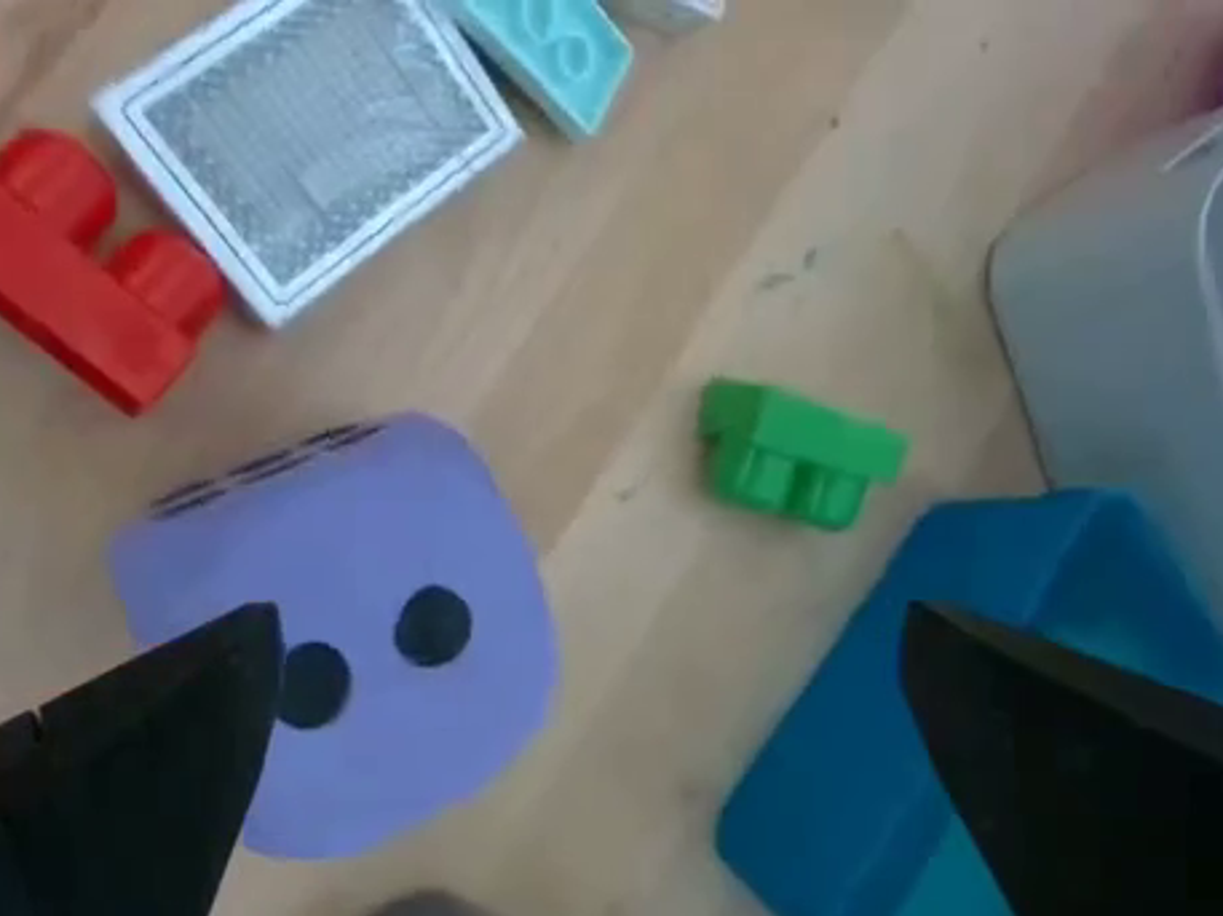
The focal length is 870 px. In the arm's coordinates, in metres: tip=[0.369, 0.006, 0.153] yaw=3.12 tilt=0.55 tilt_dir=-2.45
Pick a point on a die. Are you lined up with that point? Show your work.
Die: at (338, 636)
Going straight down, the gripper lands at: (406, 573)
Error right in the picture: about -0.014 m
Error up in the picture: about -0.012 m
Picture right, in the arm's axes = (cos(yaw), sin(yaw)) = (cos(3.12), sin(3.12)) = (-1.000, 0.022)
Picture up, in the arm's axes = (-sin(yaw), cos(yaw)) = (-0.022, -1.000)
Move = error right * picture right + error up * picture up = -0.014 * (-1.000, 0.022) + (-0.012) * (-0.022, -1.000) = (0.014, 0.012) m
New position = tip + move = (0.369, 0.006) + (0.014, 0.012) = (0.383, 0.018) m
Length of the move = sqrt(0.014^2 + 0.012^2) = 0.018 m
Lined up (within 0.02 m)? 0.018 < 0.02, so yes
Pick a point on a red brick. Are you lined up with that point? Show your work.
Red brick: at (70, 253)
Going straight down, the gripper lands at: (406, 573)
Error right in the picture: about -0.062 m
Error up in the picture: about 0.068 m
Picture right, in the arm's axes = (cos(yaw), sin(yaw)) = (cos(3.12), sin(3.12)) = (-1.000, 0.022)
Picture up, in the arm's axes = (-sin(yaw), cos(yaw)) = (-0.022, -1.000)
Move = error right * picture right + error up * picture up = -0.062 * (-1.000, 0.022) + 0.068 * (-0.022, -1.000) = (0.061, -0.069) m
New position = tip + move = (0.369, 0.006) + (0.061, -0.069) = (0.430, -0.063) m
Length of the move = sqrt(0.061^2 + (-0.069)^2) = 0.092 m
Lined up (within 0.02 m)? 0.092 >= 0.02, so no
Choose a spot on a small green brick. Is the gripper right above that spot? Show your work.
Small green brick: at (798, 448)
Going straight down, the gripper lands at: (406, 573)
Error right in the picture: about 0.144 m
Error up in the picture: about 0.028 m
Picture right, in the arm's axes = (cos(yaw), sin(yaw)) = (cos(3.12), sin(3.12)) = (-1.000, 0.022)
Picture up, in the arm's axes = (-sin(yaw), cos(yaw)) = (-0.022, -1.000)
Move = error right * picture right + error up * picture up = 0.144 * (-1.000, 0.022) + 0.028 * (-0.022, -1.000) = (-0.145, -0.025) m
New position = tip + move = (0.369, 0.006) + (-0.145, -0.025) = (0.224, -0.019) m
Length of the move = sqrt((-0.145)^2 + (-0.025)^2) = 0.147 m
Lined up (within 0.02 m)? 0.147 >= 0.02, so no
